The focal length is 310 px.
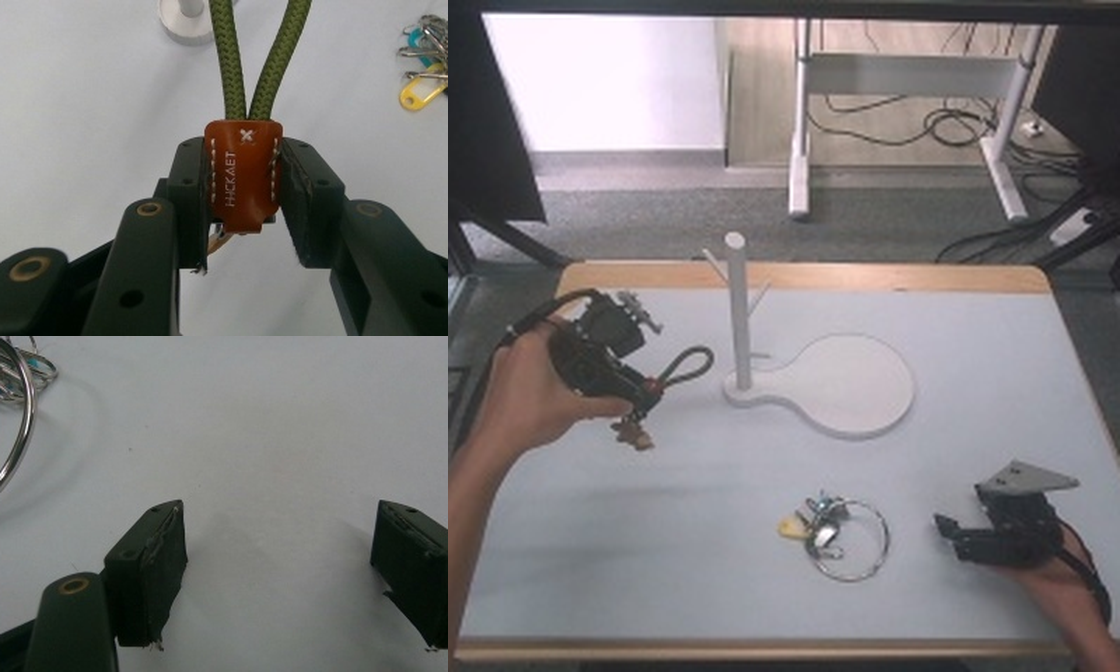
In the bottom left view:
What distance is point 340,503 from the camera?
11.4 centimetres

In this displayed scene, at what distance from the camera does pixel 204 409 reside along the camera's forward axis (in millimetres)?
141

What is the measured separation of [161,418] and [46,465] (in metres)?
0.05

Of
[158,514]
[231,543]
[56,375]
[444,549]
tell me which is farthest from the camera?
[56,375]

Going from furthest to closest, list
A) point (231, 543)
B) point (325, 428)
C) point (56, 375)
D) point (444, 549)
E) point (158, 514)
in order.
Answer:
1. point (56, 375)
2. point (325, 428)
3. point (231, 543)
4. point (158, 514)
5. point (444, 549)

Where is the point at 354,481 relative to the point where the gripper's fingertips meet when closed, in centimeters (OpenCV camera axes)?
(3.3, -1.6, 0.7)

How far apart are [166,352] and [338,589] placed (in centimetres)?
14.3

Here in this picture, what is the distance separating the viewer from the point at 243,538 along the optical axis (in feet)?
0.36

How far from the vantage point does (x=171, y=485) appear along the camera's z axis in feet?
0.41

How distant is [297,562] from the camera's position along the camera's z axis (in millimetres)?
105

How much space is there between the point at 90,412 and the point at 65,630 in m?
0.12

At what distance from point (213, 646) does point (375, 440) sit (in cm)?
10.4

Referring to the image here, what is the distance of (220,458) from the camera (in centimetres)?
12.8

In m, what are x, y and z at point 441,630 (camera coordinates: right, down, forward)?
(0.048, 0.028, 0.062)

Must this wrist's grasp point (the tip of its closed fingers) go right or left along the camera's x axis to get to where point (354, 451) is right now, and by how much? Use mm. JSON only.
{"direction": "right", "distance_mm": 36}

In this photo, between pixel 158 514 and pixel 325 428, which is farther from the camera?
pixel 325 428

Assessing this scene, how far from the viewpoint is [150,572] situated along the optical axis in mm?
69

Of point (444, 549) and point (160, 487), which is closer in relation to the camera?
point (444, 549)

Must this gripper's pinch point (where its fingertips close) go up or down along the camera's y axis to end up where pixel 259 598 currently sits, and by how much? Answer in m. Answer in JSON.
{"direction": "down", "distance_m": 0.025}

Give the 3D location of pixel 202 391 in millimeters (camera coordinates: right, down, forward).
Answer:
(-10, -54, 147)

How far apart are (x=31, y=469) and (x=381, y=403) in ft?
0.51

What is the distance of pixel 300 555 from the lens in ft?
0.35

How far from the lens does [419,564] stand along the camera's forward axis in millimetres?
68

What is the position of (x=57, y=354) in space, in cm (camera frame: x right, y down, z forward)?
(-8.6, -7.8, 16.7)

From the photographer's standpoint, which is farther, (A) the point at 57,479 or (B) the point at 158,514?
(A) the point at 57,479

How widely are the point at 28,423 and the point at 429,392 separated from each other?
0.560ft

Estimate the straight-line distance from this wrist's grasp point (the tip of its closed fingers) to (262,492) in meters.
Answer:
0.01
